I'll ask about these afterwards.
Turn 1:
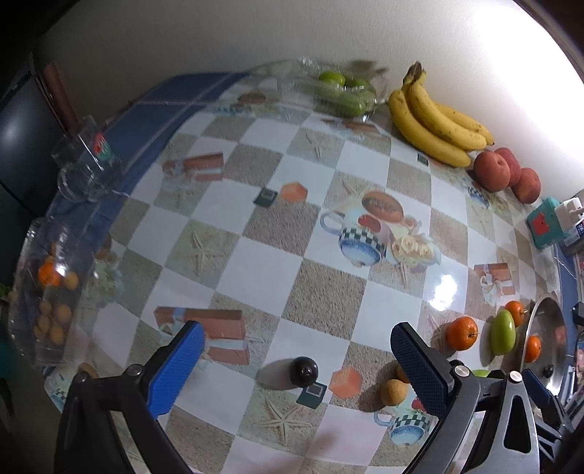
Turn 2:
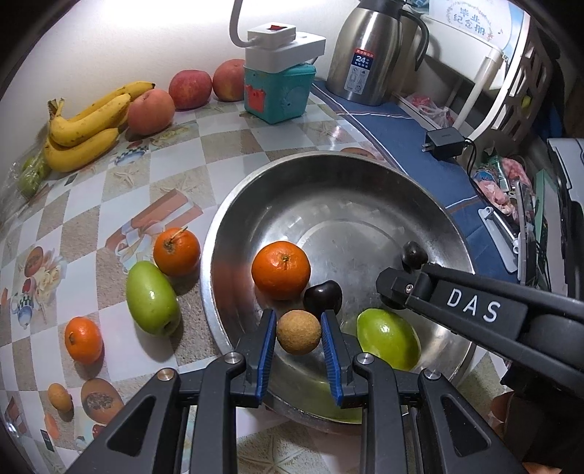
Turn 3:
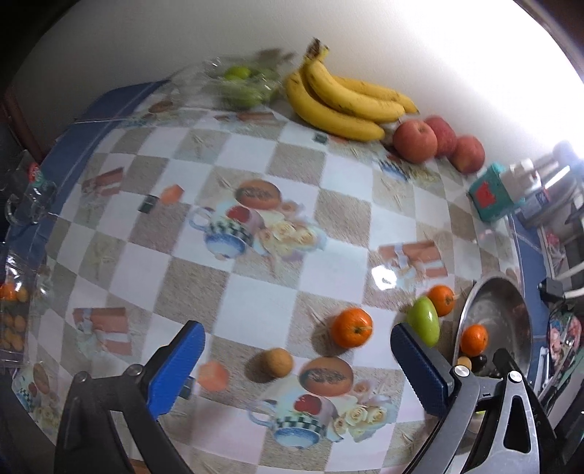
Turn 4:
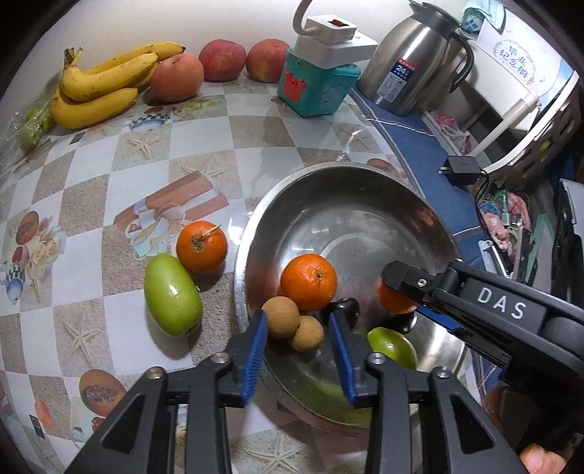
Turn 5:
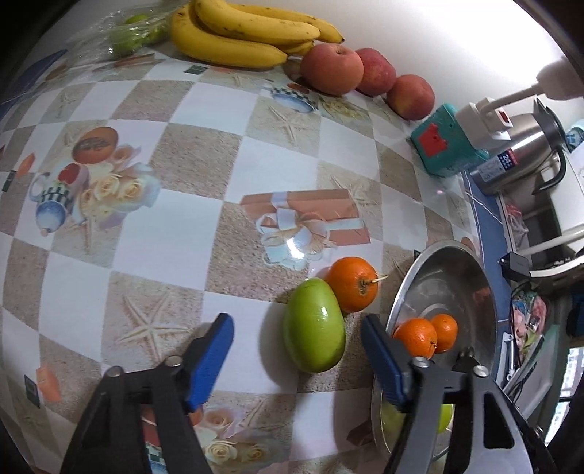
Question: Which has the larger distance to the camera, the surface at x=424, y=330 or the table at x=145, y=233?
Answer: the surface at x=424, y=330

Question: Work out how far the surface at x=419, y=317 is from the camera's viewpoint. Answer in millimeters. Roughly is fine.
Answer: 183mm

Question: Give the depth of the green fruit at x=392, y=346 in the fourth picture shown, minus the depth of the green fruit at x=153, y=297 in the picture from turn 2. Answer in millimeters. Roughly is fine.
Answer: 29mm

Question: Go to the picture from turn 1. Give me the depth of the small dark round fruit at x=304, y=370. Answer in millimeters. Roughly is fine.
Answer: 156mm

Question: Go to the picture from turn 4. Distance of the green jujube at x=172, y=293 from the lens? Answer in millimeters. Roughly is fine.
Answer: 114mm

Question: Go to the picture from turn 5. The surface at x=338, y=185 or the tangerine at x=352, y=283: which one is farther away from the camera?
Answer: the surface at x=338, y=185

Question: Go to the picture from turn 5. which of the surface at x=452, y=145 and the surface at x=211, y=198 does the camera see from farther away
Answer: the surface at x=452, y=145

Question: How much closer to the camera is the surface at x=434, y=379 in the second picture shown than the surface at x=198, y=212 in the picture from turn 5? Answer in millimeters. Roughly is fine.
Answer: 76mm

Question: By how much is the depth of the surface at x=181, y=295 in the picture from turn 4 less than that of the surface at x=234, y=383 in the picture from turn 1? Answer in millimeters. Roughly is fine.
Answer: 52mm

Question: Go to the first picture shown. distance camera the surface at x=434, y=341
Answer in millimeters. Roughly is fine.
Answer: 188mm

